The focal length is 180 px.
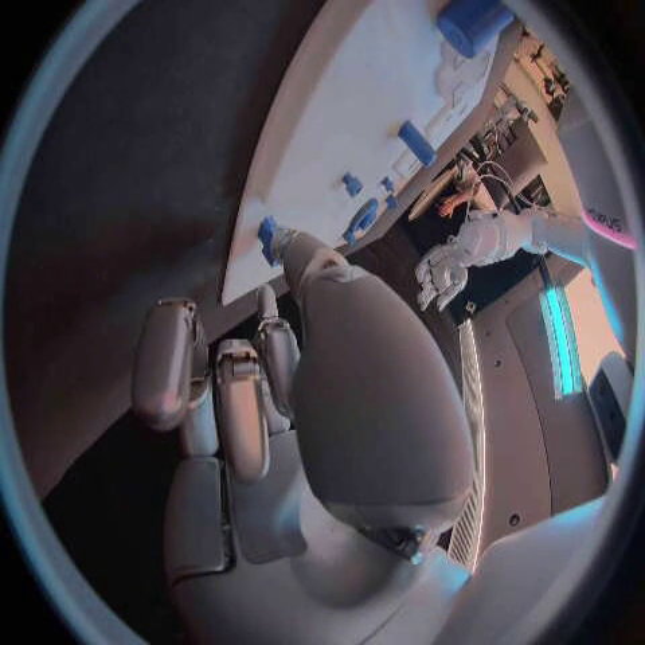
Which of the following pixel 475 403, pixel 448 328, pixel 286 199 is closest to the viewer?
pixel 286 199

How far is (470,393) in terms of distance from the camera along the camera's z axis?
1.45m

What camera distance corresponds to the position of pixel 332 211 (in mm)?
202

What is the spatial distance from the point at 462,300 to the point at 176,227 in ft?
10.43

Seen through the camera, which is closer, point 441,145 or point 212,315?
point 212,315

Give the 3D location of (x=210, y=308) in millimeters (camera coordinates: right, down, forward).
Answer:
(-114, -12, 177)

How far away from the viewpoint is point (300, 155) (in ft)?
0.28

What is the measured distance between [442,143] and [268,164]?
399mm

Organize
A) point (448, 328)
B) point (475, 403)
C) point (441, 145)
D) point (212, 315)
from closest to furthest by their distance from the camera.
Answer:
1. point (212, 315)
2. point (441, 145)
3. point (475, 403)
4. point (448, 328)

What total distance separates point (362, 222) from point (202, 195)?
0.26 metres

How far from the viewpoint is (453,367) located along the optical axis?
1607 mm

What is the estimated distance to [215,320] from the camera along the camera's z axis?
0.21 m

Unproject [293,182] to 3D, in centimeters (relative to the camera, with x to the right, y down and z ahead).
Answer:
(-1.5, -7.1, 10.3)

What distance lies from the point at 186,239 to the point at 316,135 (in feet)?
0.30

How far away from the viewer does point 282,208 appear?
0.13 meters

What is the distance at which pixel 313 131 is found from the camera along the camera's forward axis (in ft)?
0.25

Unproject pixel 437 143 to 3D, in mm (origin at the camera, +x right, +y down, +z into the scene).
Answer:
(219, -259, 224)

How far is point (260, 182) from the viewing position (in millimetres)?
91

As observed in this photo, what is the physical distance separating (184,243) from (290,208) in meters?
0.08

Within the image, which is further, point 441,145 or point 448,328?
point 448,328

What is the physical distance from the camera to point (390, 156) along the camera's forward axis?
0.558 feet

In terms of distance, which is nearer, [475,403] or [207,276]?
[207,276]

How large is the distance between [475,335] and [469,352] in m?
0.32
